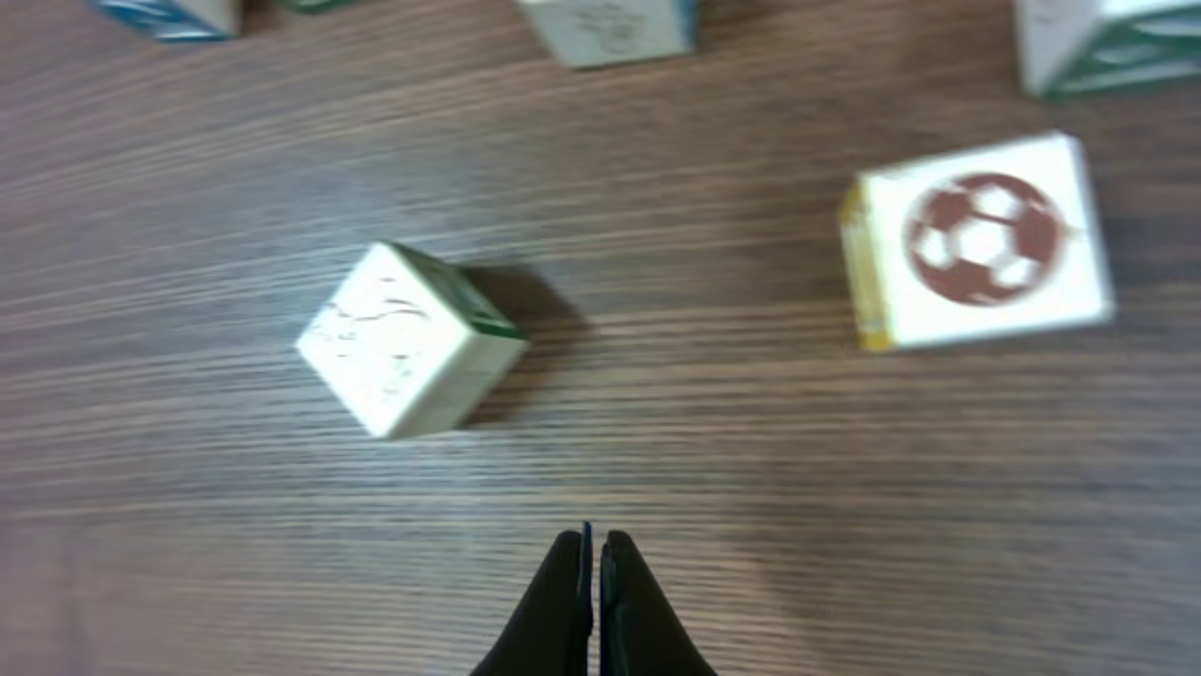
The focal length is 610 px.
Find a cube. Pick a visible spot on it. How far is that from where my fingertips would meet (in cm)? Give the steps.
Where the fingertips would meet: at (593, 559), depth ≈ 9.5 cm
Cube: at (972, 246), depth ≈ 9.7 cm
Ahead = object depth − fingertip depth = 9.7 − 9.5 = 0.2 cm
Right of the fingertips ≈ 6.1 cm
Down from the fingertips ≈ -4.9 cm
Distance = √(ahead² + right² + down²) = √(0.2² + 6.1² + (-4.9)²) = 7.8 cm
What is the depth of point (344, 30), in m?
0.171
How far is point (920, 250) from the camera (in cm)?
9.9
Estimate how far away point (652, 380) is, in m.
0.140
